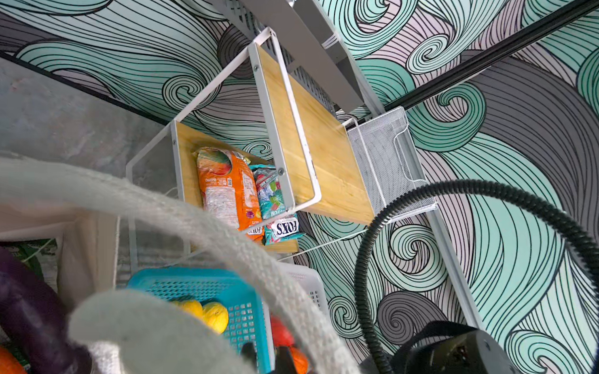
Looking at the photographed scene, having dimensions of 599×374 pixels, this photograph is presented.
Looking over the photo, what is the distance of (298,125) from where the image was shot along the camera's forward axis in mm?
283

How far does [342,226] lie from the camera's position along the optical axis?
896 mm

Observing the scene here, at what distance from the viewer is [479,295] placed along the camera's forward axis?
72.1cm

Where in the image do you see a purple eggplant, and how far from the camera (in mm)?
(17,300), 201 mm

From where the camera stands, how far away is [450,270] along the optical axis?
74.2cm

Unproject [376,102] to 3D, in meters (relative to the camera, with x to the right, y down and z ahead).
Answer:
(0.200, -0.212, 0.783)

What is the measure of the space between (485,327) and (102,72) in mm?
995

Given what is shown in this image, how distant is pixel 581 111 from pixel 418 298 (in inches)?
20.80

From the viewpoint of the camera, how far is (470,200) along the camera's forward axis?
0.759m

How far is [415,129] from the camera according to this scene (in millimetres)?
849

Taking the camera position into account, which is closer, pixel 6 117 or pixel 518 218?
pixel 6 117

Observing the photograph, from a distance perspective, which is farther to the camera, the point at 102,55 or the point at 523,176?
the point at 523,176

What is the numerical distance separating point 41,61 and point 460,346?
67.2cm

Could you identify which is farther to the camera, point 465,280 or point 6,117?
point 465,280

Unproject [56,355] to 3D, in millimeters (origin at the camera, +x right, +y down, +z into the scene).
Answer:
(-220, 143, 211)

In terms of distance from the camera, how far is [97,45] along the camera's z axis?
0.437m

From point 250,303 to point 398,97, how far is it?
2.218ft

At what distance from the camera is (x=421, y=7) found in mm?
592
